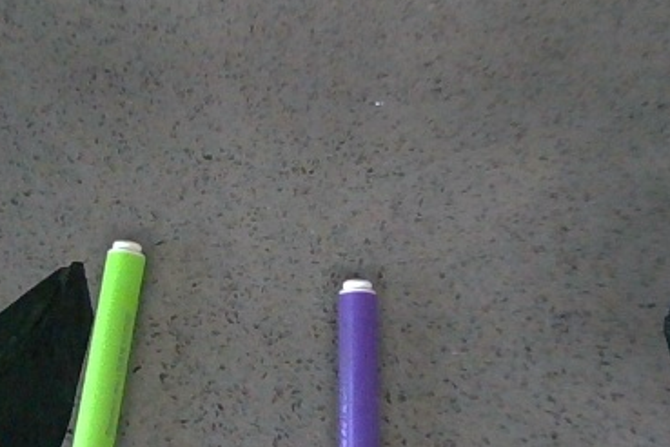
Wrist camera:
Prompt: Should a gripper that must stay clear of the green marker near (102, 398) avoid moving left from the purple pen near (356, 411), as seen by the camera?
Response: yes

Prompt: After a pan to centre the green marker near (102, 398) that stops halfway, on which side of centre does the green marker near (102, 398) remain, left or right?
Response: left

